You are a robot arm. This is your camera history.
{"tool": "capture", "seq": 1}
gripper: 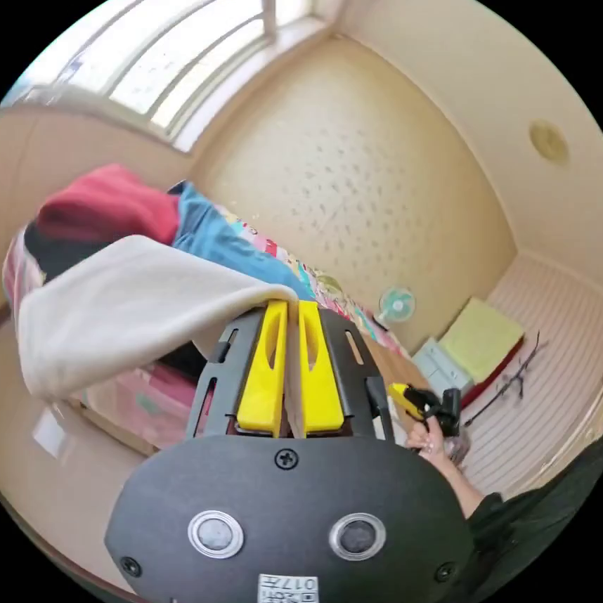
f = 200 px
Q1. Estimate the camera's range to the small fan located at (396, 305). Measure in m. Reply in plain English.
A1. I'd say 2.93 meters.

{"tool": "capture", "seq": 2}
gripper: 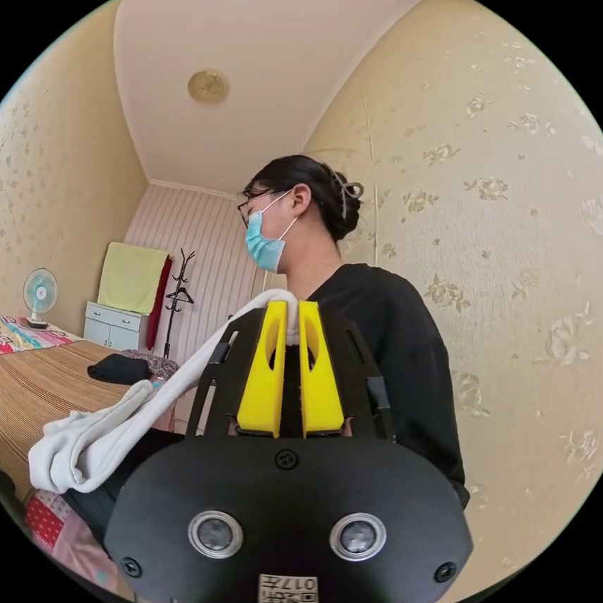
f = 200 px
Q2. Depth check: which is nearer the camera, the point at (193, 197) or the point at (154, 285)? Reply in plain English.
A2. The point at (154, 285) is nearer.

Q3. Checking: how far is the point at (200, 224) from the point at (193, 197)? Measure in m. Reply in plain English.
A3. Approximately 0.82 meters.

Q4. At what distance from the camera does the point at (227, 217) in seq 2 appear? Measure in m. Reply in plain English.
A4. 4.72 meters from the camera.

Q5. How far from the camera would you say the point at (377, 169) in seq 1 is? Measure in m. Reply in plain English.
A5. Somewhere near 2.46 meters.

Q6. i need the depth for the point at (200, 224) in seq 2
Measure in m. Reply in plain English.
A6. Roughly 4.43 meters.

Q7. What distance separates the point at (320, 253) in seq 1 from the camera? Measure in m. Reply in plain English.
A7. The camera is 2.96 meters from the point at (320, 253) in seq 1.

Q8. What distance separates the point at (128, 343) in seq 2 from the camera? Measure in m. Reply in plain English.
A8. The point at (128, 343) in seq 2 sits about 3.07 meters away.

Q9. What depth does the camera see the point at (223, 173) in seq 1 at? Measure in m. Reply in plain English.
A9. Close to 2.33 meters.

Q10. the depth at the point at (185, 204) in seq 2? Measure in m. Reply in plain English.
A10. The depth is 4.21 meters.

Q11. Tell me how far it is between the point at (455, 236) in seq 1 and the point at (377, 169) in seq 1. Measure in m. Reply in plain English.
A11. That's roughly 1.93 meters.

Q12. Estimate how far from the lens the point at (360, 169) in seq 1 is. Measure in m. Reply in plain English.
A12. Depth: 2.45 meters.

